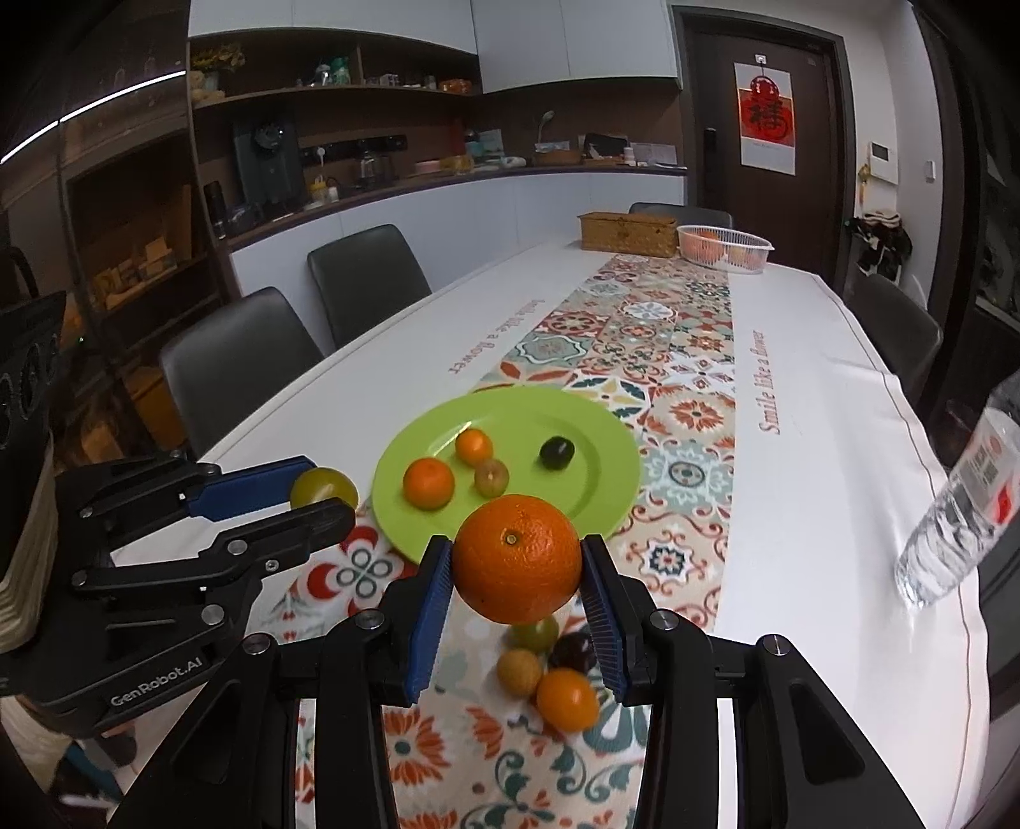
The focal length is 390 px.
If you ran np.flipud on the photo, which side would the white basket at (720, 249) appear on, left or right?
A) left B) right
B) right
If this photo were printed mirror-reversed across a two-page spread, which page would the white basket at (720, 249) be on, left or right?
A) right B) left
B) left
